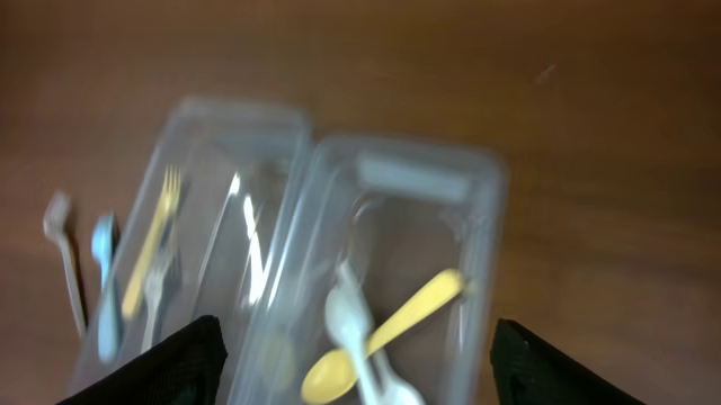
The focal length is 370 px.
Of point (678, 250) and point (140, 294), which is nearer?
point (678, 250)

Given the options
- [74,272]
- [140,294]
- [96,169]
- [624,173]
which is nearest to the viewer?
[624,173]

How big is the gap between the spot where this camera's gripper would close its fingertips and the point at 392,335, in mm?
224

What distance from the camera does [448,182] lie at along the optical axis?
0.284 metres

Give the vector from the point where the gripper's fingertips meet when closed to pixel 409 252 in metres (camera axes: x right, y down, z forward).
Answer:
(0.047, 0.011, 0.234)

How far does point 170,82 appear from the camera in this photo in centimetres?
45.6

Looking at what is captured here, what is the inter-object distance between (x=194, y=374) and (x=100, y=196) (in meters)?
0.440

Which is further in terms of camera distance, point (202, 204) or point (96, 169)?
point (96, 169)

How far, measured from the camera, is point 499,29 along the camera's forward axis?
377mm

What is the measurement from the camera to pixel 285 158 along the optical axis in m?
0.386

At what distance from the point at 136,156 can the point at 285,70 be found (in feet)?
0.674

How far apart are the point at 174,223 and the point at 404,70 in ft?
0.974

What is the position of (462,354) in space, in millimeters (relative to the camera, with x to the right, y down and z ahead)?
(86, 125, 296)

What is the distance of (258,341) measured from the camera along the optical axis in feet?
1.096

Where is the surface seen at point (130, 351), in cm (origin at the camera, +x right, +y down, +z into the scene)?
(-22.5, 14.9, 36.0)

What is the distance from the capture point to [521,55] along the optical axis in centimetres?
36.3

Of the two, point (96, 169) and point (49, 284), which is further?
point (96, 169)

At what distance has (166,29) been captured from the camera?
1.599ft

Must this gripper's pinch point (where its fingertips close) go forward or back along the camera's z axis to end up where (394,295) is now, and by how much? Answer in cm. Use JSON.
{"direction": "forward", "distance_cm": 22.6}

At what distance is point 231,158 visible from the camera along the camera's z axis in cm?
40.2

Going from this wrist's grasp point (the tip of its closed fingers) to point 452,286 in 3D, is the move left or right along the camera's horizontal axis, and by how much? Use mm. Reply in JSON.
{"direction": "right", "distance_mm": 78}

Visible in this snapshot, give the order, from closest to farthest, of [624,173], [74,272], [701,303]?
[701,303] < [624,173] < [74,272]

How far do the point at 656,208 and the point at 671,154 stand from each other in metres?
0.051

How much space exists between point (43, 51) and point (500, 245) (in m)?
0.677

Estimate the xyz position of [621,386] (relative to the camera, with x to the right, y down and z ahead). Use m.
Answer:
(0.195, 0.137, 0.267)

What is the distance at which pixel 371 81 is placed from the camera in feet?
1.286
